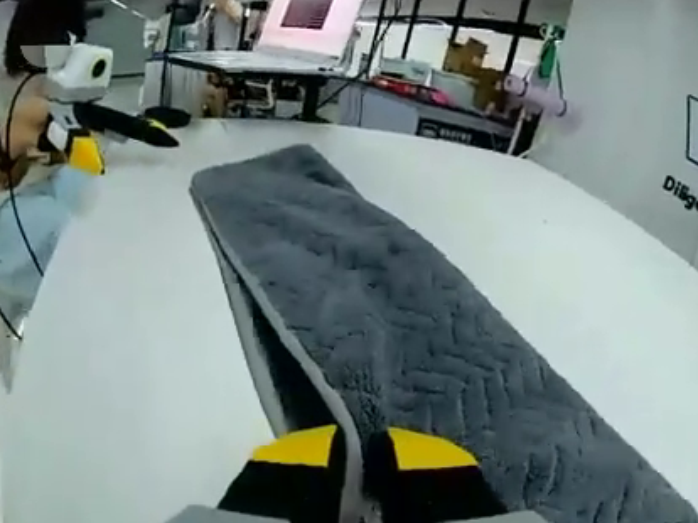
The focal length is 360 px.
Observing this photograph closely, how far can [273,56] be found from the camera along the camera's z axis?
65.8 centimetres

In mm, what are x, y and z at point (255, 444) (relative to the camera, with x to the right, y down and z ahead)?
(-45, 87, 149)

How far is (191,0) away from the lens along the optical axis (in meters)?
2.557

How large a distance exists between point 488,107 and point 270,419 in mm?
2963

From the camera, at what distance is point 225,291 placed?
23.9 cm

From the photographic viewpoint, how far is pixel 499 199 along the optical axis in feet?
1.889

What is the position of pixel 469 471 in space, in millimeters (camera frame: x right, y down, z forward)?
(32, 57, 80)

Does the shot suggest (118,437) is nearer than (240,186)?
Yes

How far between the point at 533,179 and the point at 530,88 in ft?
5.031

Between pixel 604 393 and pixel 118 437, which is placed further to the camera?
pixel 604 393

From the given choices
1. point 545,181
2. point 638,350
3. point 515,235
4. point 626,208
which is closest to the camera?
point 638,350

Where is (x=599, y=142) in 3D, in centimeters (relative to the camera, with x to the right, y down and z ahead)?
(184.3, -88.2, 204.2)

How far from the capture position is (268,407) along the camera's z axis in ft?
0.552

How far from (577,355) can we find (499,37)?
4.302 m

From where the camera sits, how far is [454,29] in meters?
3.837

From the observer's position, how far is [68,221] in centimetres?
25.9

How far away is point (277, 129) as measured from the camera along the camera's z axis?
0.666 meters

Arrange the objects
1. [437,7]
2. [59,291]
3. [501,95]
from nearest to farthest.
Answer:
[59,291] → [501,95] → [437,7]

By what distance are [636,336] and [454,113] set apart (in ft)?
7.550

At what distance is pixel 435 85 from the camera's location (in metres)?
2.592

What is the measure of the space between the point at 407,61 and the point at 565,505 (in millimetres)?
3143

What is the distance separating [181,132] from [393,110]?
2.066 meters

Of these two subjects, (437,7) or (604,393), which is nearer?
(604,393)
